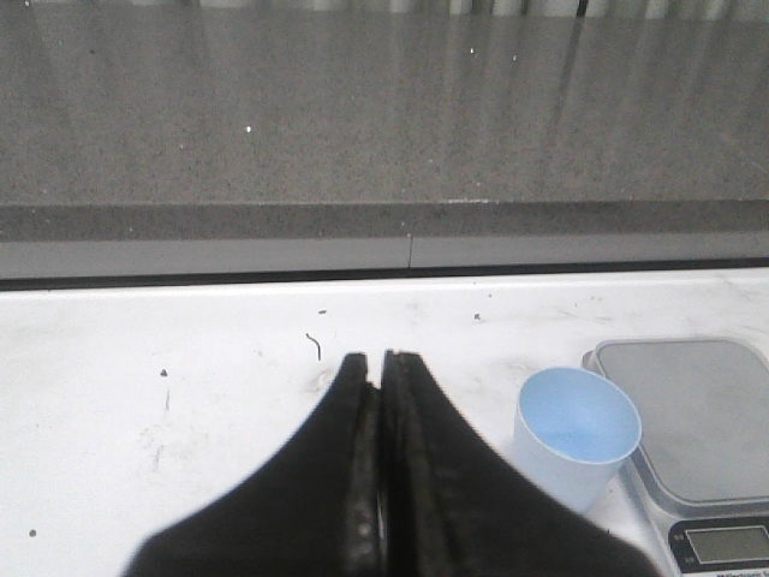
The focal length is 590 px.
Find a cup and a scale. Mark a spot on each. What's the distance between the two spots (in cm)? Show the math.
Cup: pixel (578, 426), depth ≈ 42.4 cm
Scale: pixel (698, 475), depth ≈ 39.4 cm
Gap across the image ≈ 7.4 cm
Depth gap = 42.4 - 39.4 = 3.0 cm
Distance = sqrt(gap across the image^2 + depth gap^2) = sqrt(7.4^2 + 3.0^2) = 8.0 cm
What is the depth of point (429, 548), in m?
0.065
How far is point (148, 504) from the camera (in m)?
0.398
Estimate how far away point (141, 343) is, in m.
0.514
